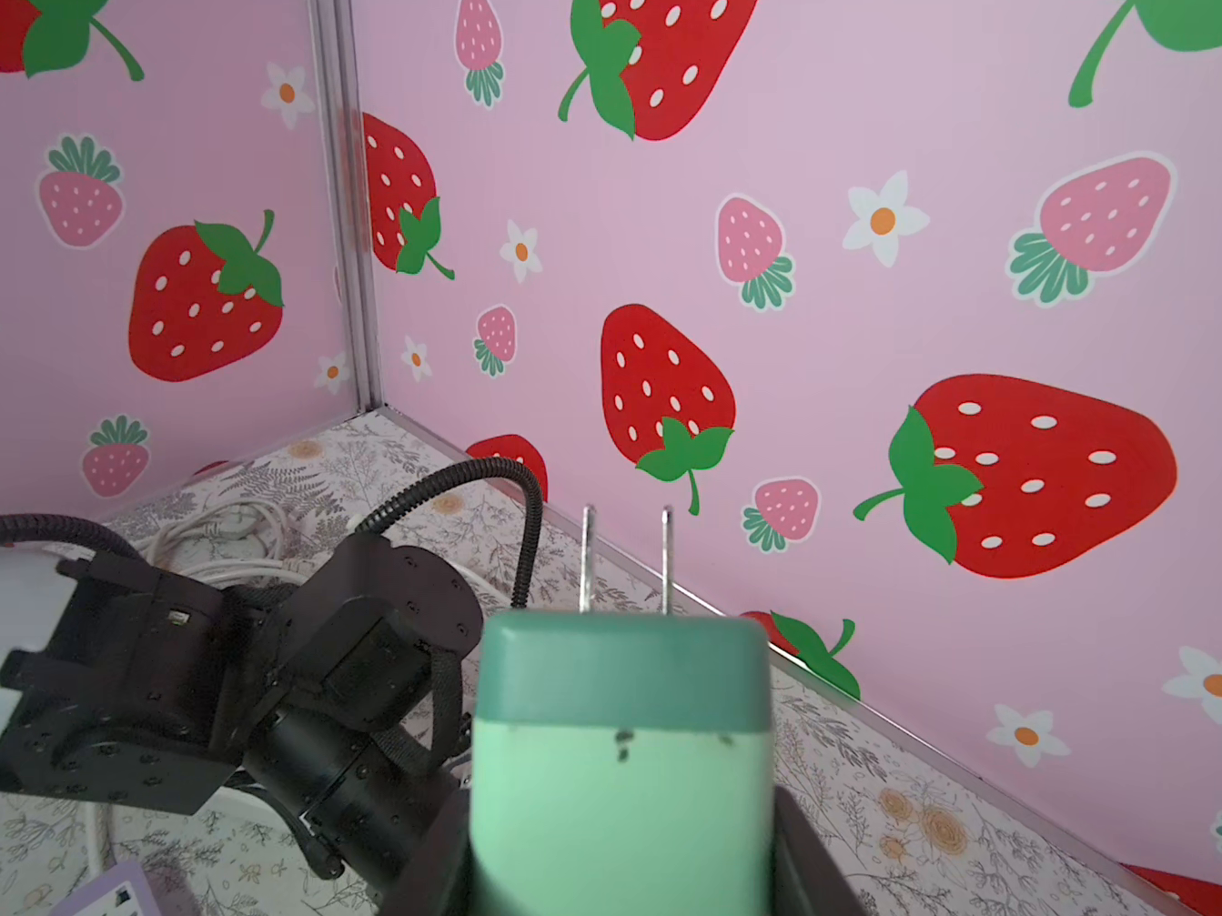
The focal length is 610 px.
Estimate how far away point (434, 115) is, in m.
0.696
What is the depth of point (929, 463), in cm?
52.5
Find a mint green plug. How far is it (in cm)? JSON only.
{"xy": [622, 713], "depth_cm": 7.7}
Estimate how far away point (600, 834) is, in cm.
7.6
